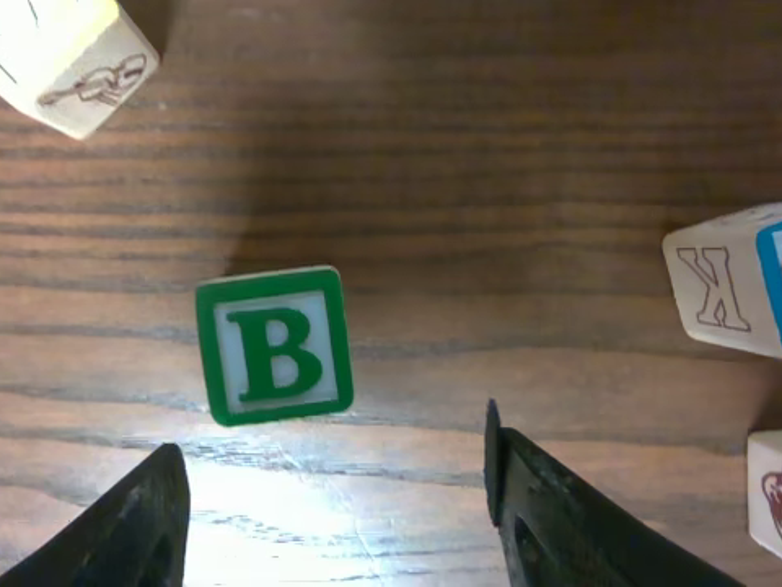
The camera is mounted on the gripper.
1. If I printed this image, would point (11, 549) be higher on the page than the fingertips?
No
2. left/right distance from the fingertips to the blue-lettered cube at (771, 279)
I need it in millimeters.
Right 93 millimeters
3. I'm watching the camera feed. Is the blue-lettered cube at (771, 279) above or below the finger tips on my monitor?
Above
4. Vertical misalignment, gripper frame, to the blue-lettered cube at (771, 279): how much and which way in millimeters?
Up 28 millimeters
